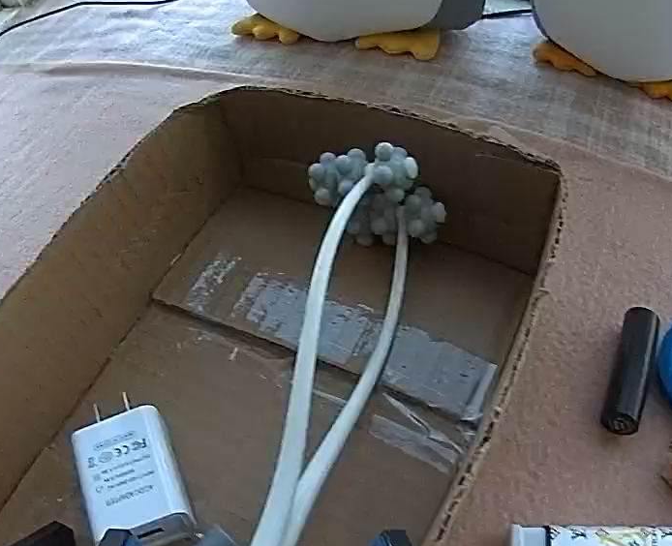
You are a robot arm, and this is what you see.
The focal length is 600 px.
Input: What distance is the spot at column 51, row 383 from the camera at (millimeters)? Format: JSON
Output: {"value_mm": 224}
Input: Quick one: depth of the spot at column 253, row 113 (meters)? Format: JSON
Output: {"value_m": 0.268}
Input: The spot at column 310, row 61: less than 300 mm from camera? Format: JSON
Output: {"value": false}
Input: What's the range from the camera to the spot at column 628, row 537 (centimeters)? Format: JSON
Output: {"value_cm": 17.5}
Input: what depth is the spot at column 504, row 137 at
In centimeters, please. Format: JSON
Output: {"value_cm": 31.8}
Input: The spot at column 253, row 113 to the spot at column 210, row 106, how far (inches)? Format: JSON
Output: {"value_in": 0.8}
